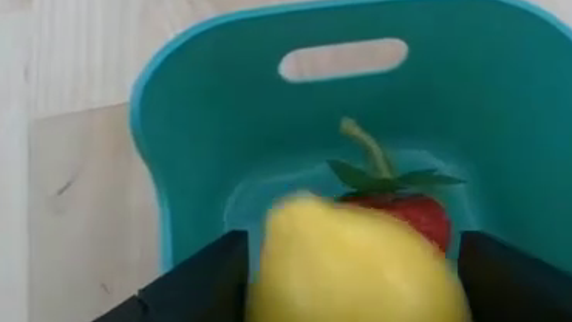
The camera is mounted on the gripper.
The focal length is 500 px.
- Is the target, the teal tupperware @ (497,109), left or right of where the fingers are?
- right
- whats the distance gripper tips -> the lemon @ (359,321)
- 26 mm
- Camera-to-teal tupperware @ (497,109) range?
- 138 mm
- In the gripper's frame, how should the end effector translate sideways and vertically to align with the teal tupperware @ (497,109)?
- 40 mm right; 24 mm up
